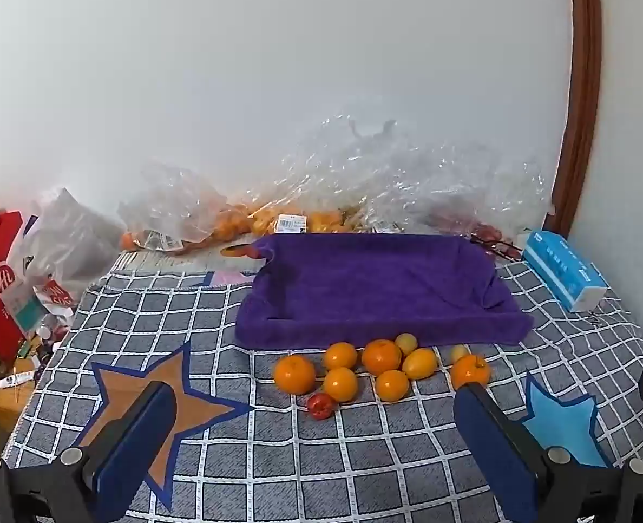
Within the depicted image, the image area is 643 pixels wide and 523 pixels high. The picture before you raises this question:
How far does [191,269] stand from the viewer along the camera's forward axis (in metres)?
0.49

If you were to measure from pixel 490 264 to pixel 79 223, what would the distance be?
73.0 centimetres

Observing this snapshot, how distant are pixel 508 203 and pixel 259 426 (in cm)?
61.4

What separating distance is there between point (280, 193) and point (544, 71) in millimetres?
650

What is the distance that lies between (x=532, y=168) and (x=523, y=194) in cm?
6.0

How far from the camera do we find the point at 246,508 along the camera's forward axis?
205 mm

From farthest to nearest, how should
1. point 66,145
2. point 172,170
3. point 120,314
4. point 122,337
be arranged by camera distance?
1. point 66,145
2. point 172,170
3. point 120,314
4. point 122,337

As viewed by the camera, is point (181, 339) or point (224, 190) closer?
point (181, 339)

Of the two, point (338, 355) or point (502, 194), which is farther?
point (502, 194)

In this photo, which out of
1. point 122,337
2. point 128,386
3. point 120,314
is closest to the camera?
point 128,386

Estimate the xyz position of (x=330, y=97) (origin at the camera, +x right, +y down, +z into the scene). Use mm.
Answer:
(17, -304, 564)

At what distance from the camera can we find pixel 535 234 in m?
0.50

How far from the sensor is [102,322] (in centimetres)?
37.4

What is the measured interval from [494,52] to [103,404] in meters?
0.86

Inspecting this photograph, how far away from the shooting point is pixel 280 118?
0.58 metres

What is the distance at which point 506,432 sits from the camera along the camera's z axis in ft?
0.24

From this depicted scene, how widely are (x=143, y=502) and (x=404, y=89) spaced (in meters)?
0.71

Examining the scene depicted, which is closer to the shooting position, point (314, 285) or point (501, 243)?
point (314, 285)

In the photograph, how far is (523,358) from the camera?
1.120ft

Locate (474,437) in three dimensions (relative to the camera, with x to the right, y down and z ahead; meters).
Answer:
(0.050, 0.055, 0.088)

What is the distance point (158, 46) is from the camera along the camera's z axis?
0.47 m

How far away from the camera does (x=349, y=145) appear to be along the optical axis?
547 mm

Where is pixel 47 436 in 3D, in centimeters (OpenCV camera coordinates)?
(-28.7, 17.4, 22.1)
